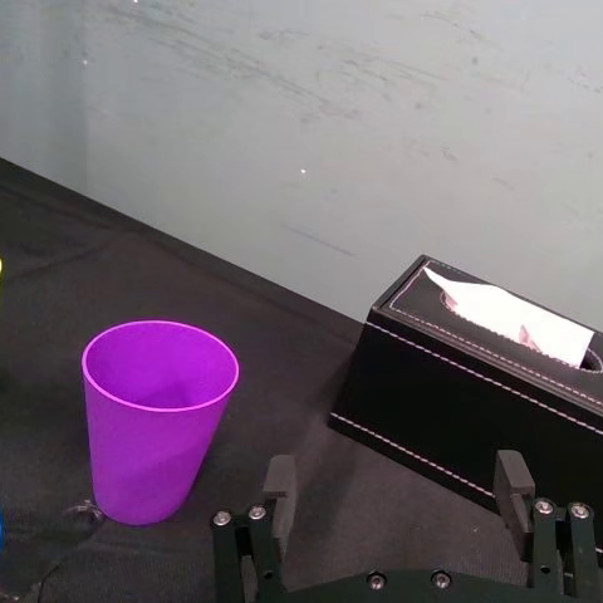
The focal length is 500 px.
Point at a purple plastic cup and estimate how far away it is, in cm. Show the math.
Position in the image: (160, 377)
Edge pixels: (156, 321), (173, 512)
Size in the image = √((173 - 156)² + (512 - 321)²) = 192 px
Real size ≈ 9.3 cm
Distance = focal length · real size / size in the image = 500 · 9.3 / 192 = 24.2 cm
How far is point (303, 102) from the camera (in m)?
0.68
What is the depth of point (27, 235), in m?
0.42
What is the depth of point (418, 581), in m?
0.12
